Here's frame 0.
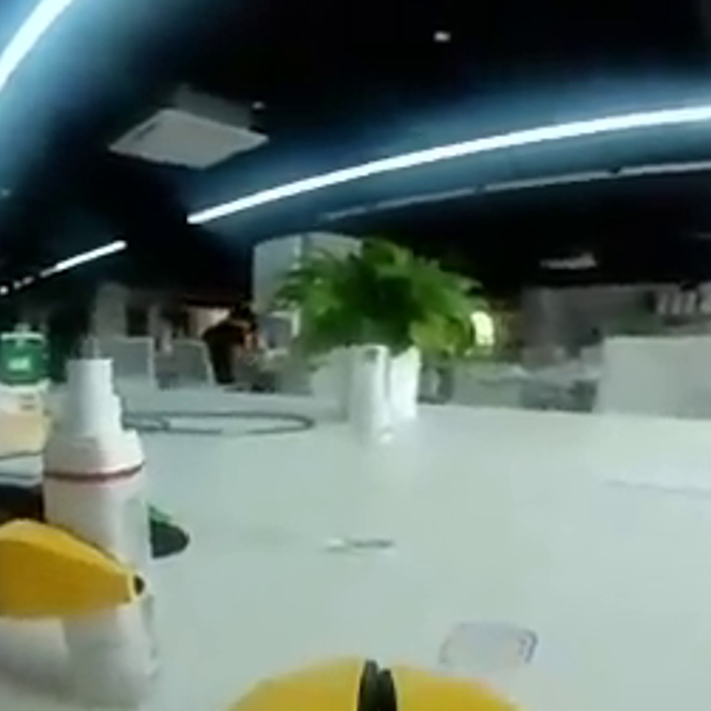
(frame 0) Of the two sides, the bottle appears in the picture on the left.
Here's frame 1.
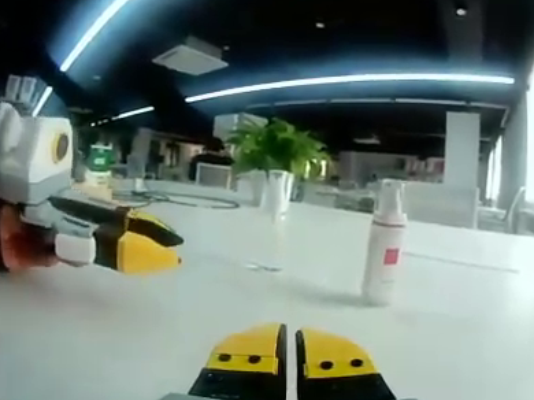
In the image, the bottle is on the right.
